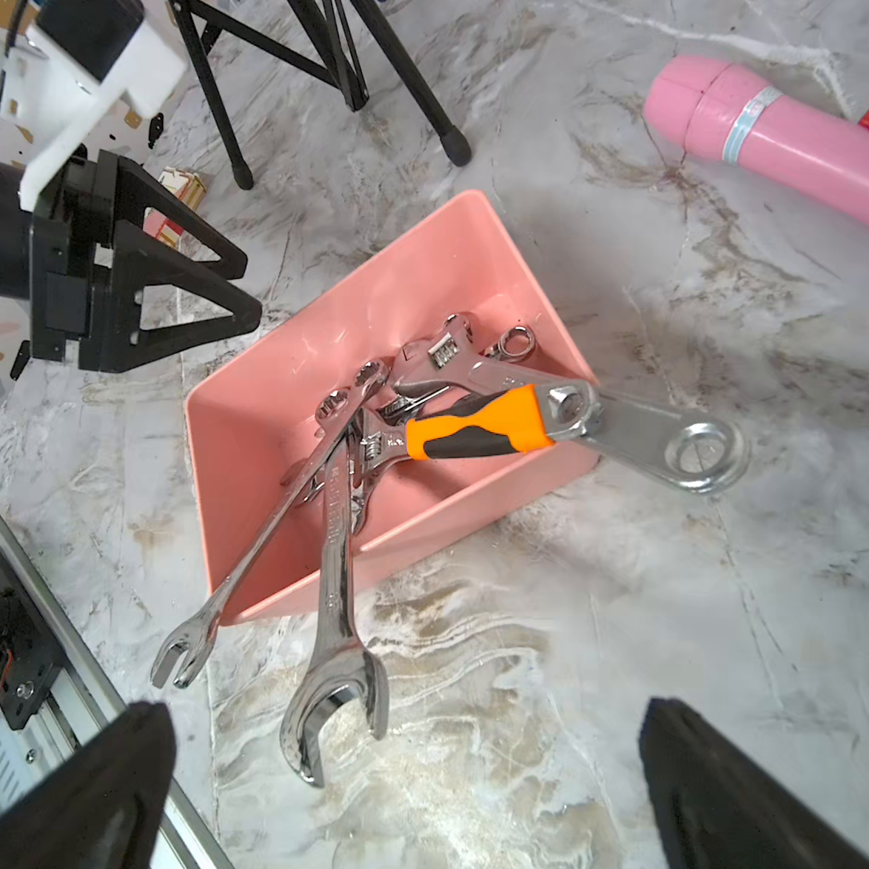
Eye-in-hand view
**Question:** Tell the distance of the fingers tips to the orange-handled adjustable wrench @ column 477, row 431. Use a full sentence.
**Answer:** The gap from the gripper tips to the orange-handled adjustable wrench @ column 477, row 431 is around 15.4 cm.

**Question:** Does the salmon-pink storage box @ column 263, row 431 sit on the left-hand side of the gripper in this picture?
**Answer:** yep

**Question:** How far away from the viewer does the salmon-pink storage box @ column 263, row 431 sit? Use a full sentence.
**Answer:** The salmon-pink storage box @ column 263, row 431 appears at a camera distance of 37.5 cm.

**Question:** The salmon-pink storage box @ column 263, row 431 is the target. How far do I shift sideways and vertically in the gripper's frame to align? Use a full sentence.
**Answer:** The sideways and vertical offset from the gripper's axis to the salmon-pink storage box @ column 263, row 431 is 11.4 cm to the left and 7.3 cm down.

